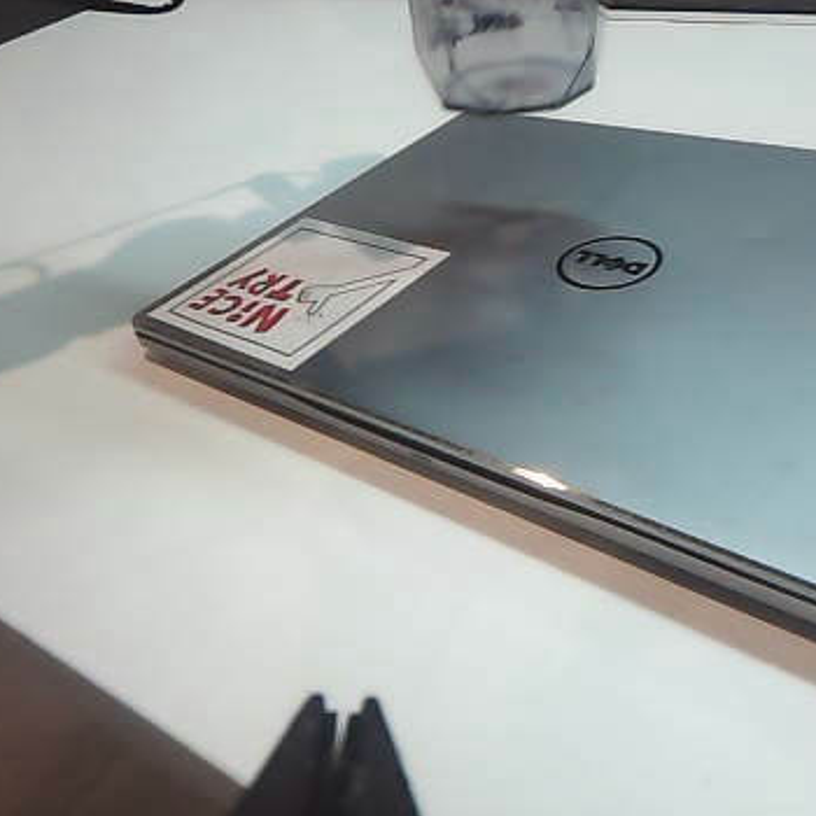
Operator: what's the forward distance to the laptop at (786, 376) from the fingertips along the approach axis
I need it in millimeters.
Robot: 208 mm
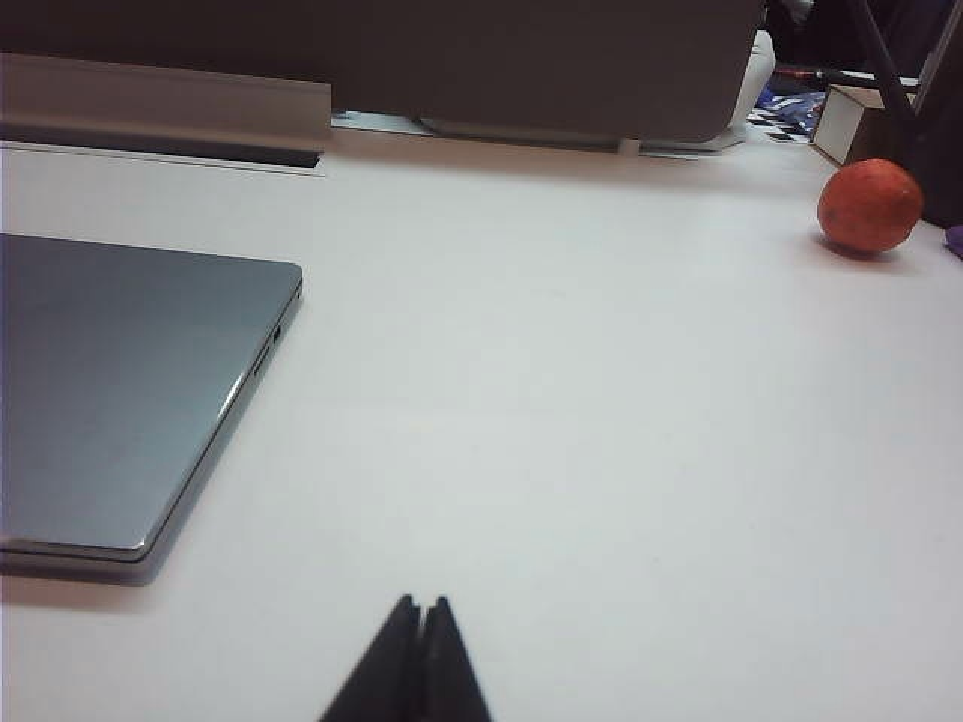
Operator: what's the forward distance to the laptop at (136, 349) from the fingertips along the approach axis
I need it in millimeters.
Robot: 221 mm
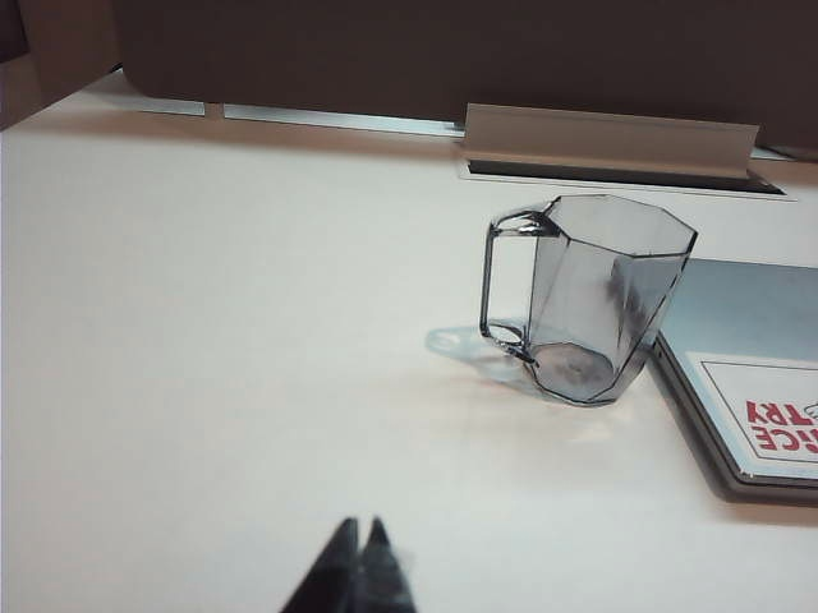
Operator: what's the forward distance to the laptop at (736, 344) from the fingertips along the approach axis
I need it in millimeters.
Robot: 246 mm
